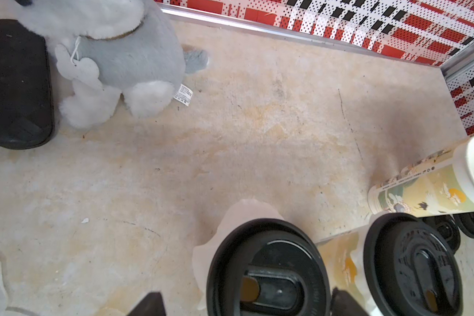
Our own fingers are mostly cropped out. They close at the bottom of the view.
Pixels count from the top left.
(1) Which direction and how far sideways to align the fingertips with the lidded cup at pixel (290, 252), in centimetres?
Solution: Something like 2.9 centimetres to the right.
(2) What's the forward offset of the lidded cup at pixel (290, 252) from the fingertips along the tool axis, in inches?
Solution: Still 2.3 inches.
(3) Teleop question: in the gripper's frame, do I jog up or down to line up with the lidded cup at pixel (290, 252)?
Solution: Move the gripper down.
